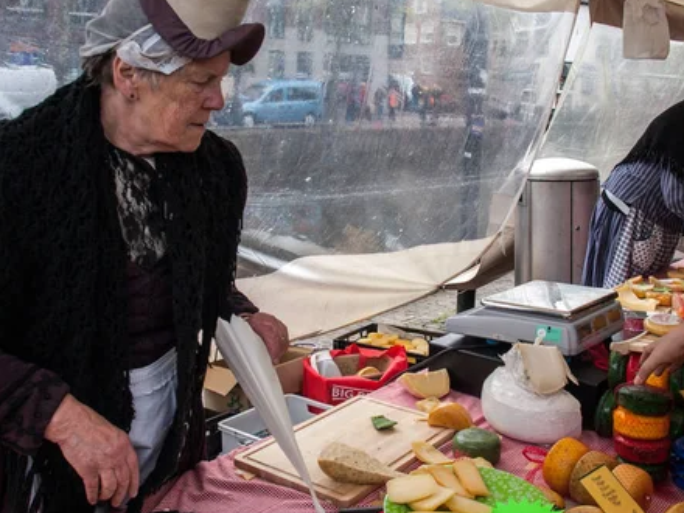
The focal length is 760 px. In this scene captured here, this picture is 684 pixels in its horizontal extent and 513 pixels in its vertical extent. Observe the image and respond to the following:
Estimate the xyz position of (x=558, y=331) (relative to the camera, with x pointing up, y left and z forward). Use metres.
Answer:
(-0.20, -0.59, 2.05)

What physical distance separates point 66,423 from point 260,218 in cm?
237

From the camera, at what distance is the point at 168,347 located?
5.59ft

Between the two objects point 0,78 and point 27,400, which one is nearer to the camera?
point 27,400

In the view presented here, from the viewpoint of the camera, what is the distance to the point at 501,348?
7.41ft

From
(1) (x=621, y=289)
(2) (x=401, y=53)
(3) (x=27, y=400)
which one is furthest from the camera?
(2) (x=401, y=53)

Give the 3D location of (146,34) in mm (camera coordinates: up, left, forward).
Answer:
(422, 371, 1458)

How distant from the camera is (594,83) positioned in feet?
21.7

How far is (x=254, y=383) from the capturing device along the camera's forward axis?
1543mm

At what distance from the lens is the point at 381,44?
12.7 ft

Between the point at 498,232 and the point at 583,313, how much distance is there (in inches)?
125

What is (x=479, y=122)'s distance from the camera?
15.9 feet

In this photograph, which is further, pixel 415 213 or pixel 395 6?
pixel 415 213

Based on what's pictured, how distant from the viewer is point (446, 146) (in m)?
4.64

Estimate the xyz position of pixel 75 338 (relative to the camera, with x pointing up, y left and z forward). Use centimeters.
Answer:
(-16, 51, 147)

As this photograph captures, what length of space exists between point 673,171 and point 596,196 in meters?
2.53

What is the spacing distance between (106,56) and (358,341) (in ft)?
6.92

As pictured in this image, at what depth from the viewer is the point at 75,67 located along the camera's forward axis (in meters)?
2.74

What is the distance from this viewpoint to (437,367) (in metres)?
2.33

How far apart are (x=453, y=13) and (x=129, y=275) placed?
3.20 m

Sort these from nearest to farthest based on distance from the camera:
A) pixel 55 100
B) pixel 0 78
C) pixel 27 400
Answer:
pixel 27 400
pixel 55 100
pixel 0 78

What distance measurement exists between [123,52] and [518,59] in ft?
12.9

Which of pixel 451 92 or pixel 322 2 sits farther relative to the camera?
pixel 451 92
